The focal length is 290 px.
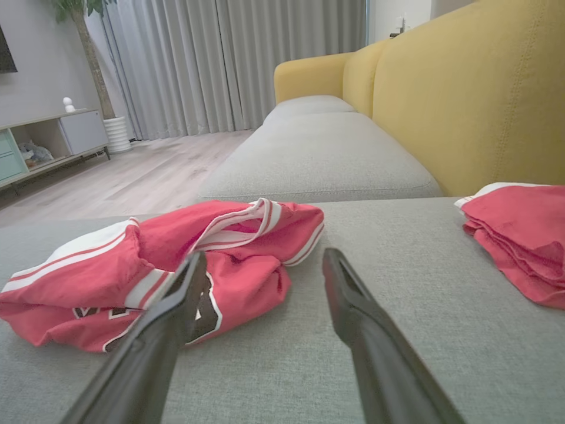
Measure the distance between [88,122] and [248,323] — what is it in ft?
10.07

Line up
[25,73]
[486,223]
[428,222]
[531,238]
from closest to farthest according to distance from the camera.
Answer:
[531,238], [486,223], [428,222], [25,73]

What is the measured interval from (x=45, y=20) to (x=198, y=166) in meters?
2.12

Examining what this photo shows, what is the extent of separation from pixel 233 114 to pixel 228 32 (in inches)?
33.96

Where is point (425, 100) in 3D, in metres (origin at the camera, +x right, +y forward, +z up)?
(0.387, 0.836, 0.301)

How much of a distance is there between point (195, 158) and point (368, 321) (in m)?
2.63

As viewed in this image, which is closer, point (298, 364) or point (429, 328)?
point (298, 364)

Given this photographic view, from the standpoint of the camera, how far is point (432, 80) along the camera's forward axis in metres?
0.80

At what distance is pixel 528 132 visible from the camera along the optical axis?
516 mm

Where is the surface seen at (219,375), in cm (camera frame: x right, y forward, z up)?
(-4.3, 18.6, -11.1)

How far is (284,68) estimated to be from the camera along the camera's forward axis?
275.7 centimetres

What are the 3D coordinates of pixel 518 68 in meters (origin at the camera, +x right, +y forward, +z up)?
(0.380, 0.499, 0.231)

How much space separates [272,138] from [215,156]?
1.64 metres

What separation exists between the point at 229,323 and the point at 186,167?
2.25m

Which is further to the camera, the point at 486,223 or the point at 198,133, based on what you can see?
the point at 198,133

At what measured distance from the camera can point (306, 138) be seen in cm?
95.8

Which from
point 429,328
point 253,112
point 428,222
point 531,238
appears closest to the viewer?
point 429,328

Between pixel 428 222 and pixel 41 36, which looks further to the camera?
pixel 41 36

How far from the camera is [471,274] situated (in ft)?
0.87

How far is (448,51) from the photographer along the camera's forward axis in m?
0.71

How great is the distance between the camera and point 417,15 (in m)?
1.74

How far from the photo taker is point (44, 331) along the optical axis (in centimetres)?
20.3

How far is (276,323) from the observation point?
22.1cm
